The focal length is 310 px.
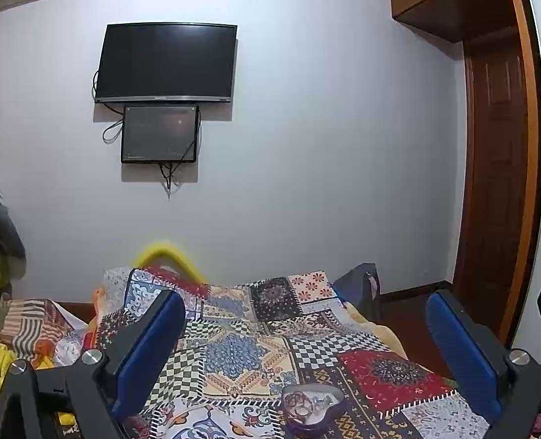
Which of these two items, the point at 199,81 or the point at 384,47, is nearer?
the point at 199,81

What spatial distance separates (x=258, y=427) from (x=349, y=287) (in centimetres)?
130.0

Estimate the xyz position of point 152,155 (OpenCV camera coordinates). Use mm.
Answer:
(-530, -280, 1266)

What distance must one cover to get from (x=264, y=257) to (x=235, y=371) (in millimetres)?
1080

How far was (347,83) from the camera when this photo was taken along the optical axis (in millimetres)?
1473

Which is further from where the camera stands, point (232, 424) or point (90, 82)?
point (90, 82)

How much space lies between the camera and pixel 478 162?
172.7 cm

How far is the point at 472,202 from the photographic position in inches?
71.38

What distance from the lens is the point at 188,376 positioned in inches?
17.96

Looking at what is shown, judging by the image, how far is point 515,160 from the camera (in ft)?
4.568

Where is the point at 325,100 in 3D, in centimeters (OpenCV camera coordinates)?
(27.2, -61.5, 146.2)

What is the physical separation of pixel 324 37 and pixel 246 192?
36.29 inches

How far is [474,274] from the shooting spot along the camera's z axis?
179.1 centimetres

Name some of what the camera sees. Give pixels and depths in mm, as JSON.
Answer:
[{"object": "purple heart-shaped tin", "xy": [313, 408], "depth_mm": 368}, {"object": "TV", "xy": [167, 62], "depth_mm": 1175}]

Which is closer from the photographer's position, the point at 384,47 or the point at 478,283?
the point at 384,47

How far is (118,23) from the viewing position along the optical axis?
42.89 inches

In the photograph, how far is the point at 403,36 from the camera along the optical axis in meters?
1.510

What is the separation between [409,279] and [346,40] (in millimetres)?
1561
